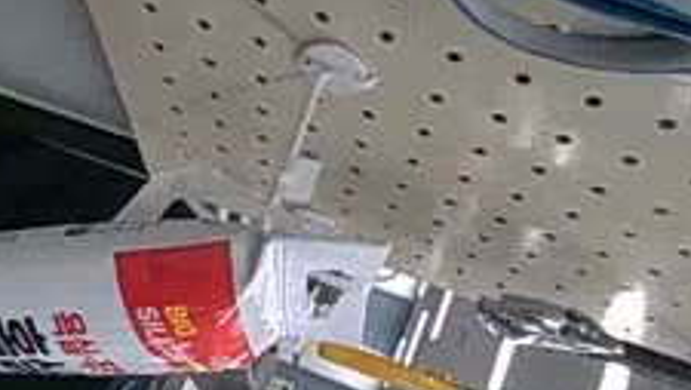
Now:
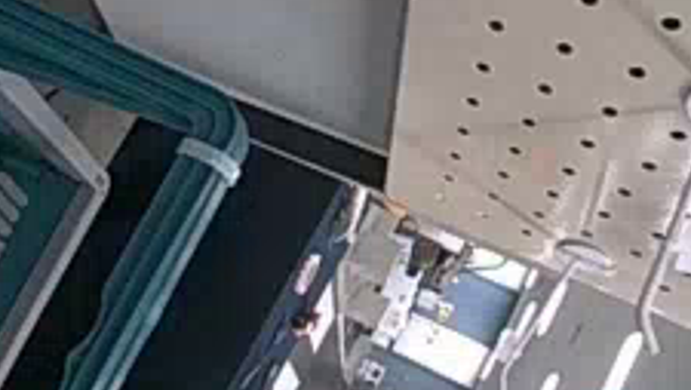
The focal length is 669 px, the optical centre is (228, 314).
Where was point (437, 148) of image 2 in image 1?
[166, 127]
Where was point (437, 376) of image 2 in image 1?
[345, 388]
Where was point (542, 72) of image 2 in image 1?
[199, 49]
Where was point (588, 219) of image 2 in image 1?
[297, 183]
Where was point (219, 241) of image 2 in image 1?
hidden
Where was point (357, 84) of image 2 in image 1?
[104, 77]
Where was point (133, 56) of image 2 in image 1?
out of view
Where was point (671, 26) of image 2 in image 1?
out of view
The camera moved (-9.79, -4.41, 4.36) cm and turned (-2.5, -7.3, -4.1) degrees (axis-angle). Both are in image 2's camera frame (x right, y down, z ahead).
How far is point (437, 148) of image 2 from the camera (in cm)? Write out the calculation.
In image 1: (166, 127)
Lens distortion: small
Corrected for the turn = (166, 127) rotated by (2.5, 7.3, 4.1) degrees = (266, 95)
Shift in x = 266 - 437 = -171 px
Pixels from centre = 266 - 228 = 38 px
Depth = (focal length * move right - pixels from centre * move ahead) / shift = (669 * (-9.79) - 38 * 4.36) / (-171) = (-6549.51 - 165.68) / (-171) = -6715.19 / (-171) = 39.3 cm
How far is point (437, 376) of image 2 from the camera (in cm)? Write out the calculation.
In image 1: (345, 388)
Lens distortion: small
Corrected for the turn = (345, 388) rotated by (2.5, 7.3, 4.1) degrees = (430, 372)
Shift in x = 430 - 437 = -7 px, too small to triangulate
Estimated depth: about 483.7 cm
